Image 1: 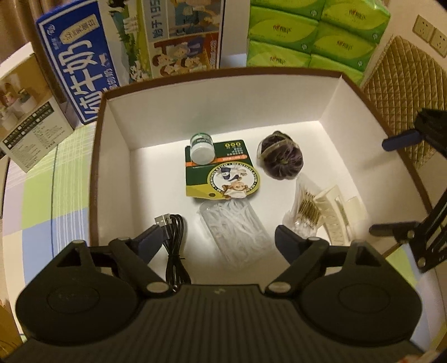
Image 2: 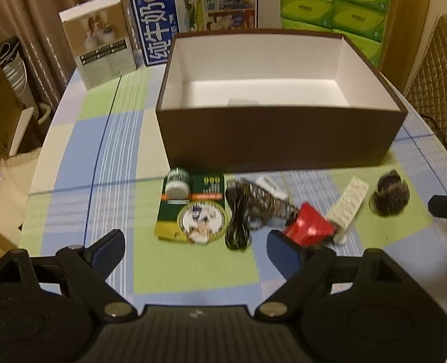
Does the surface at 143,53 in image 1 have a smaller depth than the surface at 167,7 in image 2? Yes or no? Yes.
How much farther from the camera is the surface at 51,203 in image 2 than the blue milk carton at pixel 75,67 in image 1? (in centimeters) 13
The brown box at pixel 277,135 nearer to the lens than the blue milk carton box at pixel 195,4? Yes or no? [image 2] Yes.
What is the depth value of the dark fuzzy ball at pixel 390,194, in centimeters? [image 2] 30
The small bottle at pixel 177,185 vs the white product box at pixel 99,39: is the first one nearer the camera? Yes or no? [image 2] Yes.
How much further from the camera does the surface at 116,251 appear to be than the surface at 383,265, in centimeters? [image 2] 4
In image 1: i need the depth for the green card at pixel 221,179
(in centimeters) 26
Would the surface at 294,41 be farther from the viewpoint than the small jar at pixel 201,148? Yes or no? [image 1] Yes.
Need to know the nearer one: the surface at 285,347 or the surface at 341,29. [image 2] surface at 285,347
